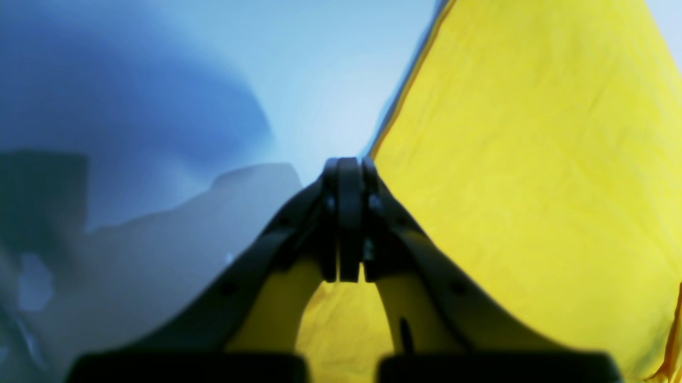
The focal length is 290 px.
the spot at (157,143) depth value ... 14 cm.
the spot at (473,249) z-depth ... 20 cm.
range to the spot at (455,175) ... 19 cm.
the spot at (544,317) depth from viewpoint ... 23 cm.
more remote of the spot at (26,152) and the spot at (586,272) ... The spot at (586,272).
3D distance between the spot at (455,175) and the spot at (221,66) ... 15 cm.
